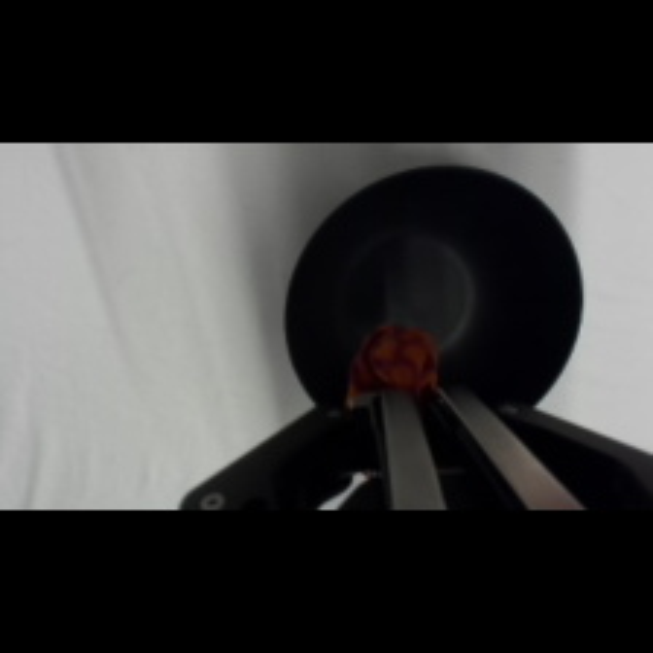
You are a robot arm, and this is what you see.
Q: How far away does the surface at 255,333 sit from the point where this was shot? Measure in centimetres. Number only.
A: 26.9
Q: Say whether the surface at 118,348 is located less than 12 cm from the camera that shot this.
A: No.
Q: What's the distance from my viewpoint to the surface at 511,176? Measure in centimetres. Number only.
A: 24.1
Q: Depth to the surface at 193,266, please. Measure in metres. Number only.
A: 0.254
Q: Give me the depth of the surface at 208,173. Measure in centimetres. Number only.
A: 23.8
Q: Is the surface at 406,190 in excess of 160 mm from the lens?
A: Yes.
